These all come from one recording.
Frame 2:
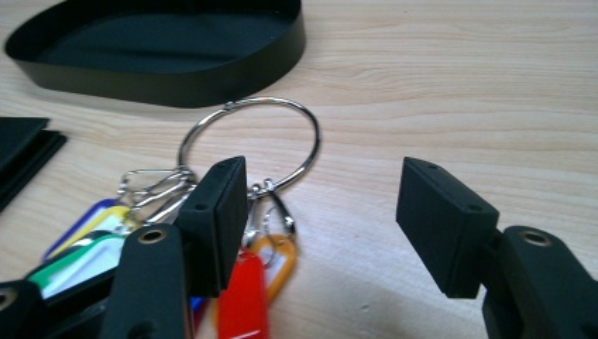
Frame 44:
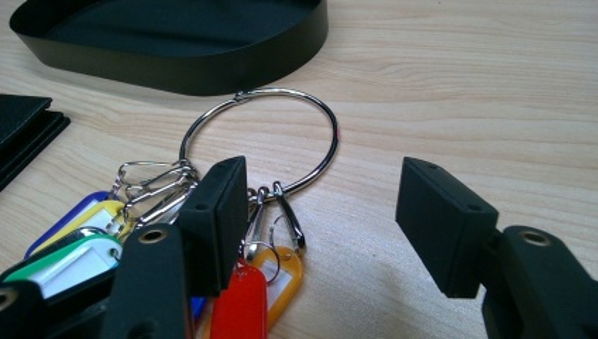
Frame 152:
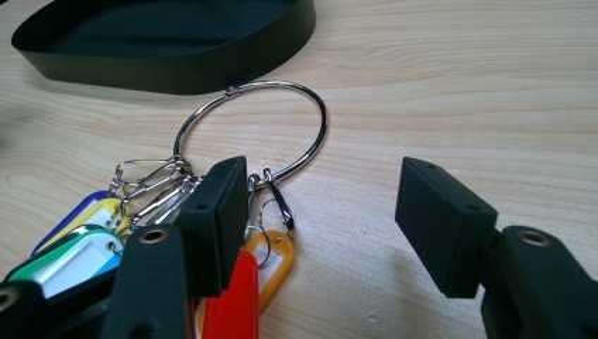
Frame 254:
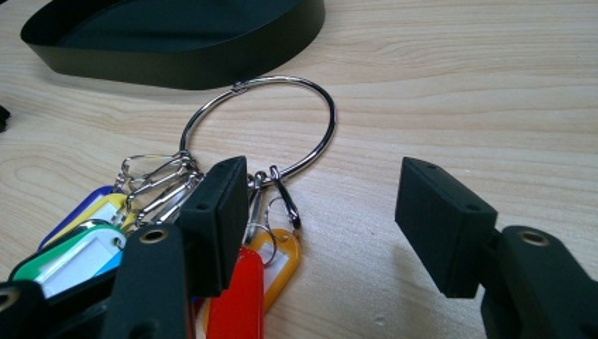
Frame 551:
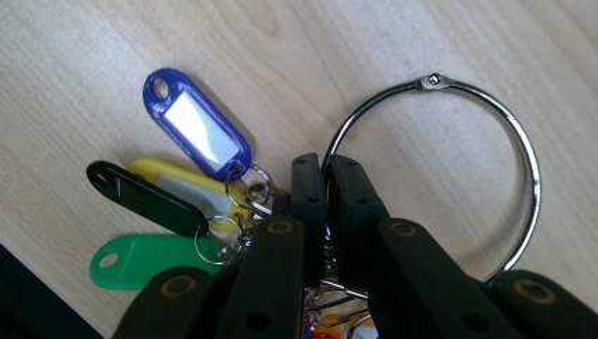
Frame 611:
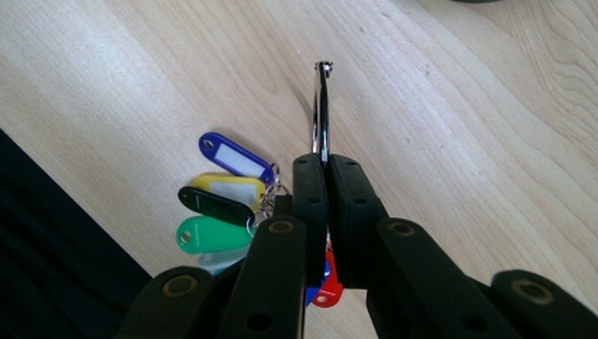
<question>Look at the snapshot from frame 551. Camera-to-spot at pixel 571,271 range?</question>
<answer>Approx. 5.2 inches.</answer>
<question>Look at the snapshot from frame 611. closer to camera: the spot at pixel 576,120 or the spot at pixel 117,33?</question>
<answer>The spot at pixel 117,33.</answer>
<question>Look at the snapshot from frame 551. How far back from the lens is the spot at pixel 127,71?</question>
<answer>Approx. 4.4 inches.</answer>
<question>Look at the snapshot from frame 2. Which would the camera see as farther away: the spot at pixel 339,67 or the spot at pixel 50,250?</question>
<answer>The spot at pixel 339,67.</answer>
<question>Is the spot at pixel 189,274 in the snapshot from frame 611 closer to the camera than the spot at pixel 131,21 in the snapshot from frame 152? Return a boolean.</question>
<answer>True</answer>
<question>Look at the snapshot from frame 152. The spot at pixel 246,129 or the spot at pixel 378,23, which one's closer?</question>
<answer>The spot at pixel 246,129.</answer>
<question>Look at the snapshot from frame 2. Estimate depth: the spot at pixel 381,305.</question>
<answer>Approx. 4.9 inches.</answer>
